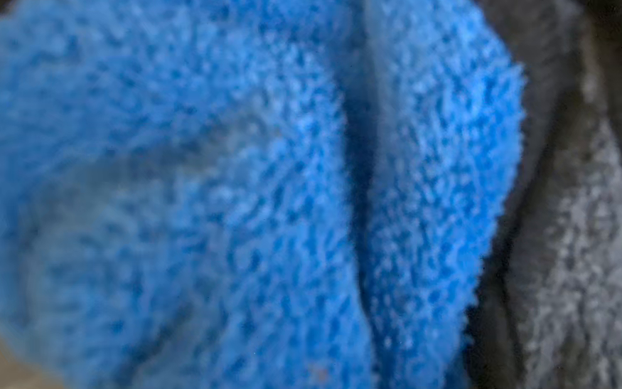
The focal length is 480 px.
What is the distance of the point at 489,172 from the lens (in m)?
0.060

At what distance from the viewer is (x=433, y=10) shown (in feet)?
0.201

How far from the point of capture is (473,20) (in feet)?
0.200

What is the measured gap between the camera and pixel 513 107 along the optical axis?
0.199 feet

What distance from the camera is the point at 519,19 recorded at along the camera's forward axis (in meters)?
0.061

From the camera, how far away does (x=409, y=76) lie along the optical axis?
61 mm
